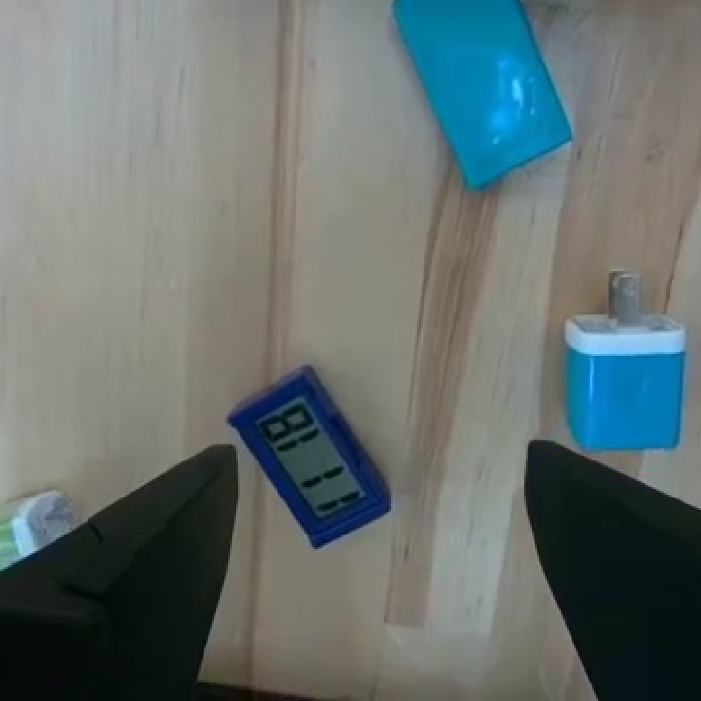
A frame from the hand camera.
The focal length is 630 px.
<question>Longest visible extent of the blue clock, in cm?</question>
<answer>6.3 cm.</answer>
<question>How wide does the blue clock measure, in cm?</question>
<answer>I'd estimate 3.6 cm.</answer>
